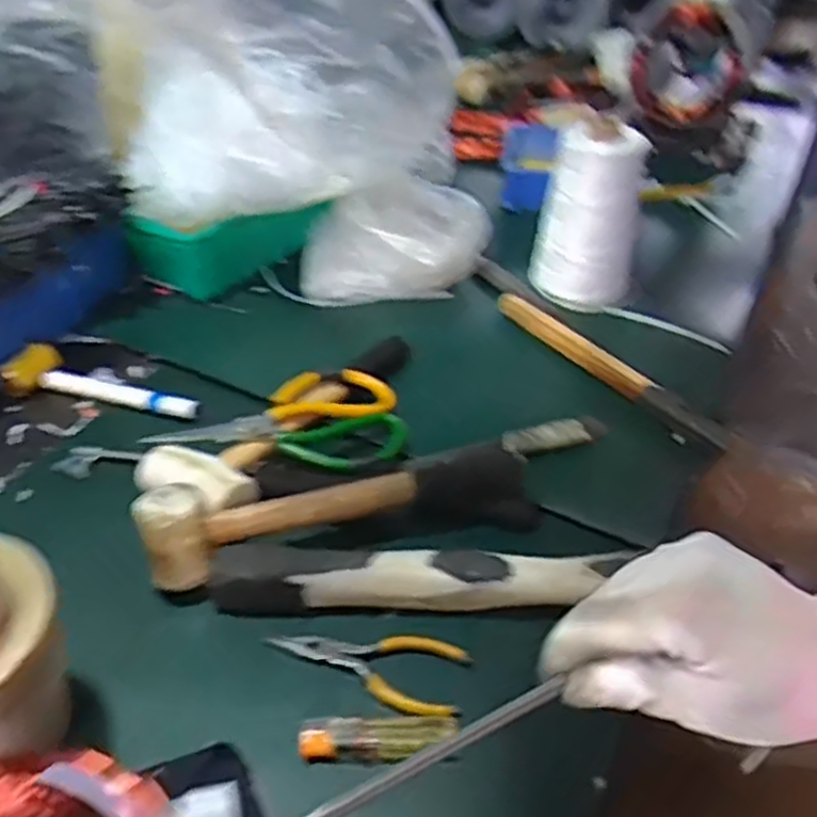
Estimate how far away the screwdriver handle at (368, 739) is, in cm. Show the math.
Opposite edges: (298, 735), (458, 732)
Physical size across the line of sight: about 8.8 cm
Size in the image = sqrt((458 - 298)^2 + (735 - 732)^2) = 160 px
Focal length: about 810 px
Depth = focal length * physical size / size in the image = 810 * 8.8 / 160 = 44.6 cm
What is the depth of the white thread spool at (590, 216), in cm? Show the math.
Opposite edges: (618, 123), (586, 312)
Physical size across the line of sight: about 18.6 cm
Size in the image = sqrt((618 - 586)^2 + (312 - 123)^2) = 192 px
Depth = focal length * physical size / size in the image = 810 * 18.6 / 192 = 78.5 cm
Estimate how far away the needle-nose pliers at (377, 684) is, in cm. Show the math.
Opposite edges: (265, 642), (469, 654)
Physical size across the line of sight: about 12.3 cm
Size in the image = sqrt((469 - 265)^2 + (654 - 642)^2) = 204 px
Depth = focal length * physical size / size in the image = 810 * 12.3 / 204 = 48.8 cm
